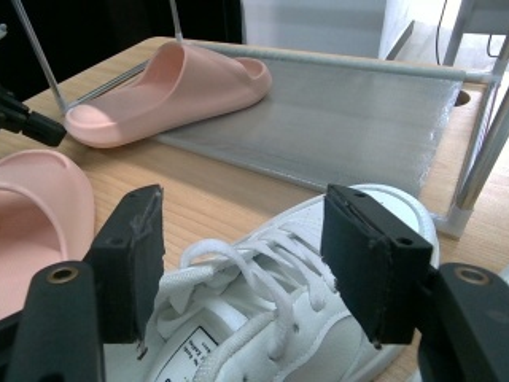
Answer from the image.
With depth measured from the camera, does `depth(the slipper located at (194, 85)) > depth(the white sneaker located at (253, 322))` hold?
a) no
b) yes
b
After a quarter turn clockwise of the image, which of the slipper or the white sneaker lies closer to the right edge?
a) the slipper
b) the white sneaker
a
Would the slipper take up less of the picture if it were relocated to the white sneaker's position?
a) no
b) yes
a
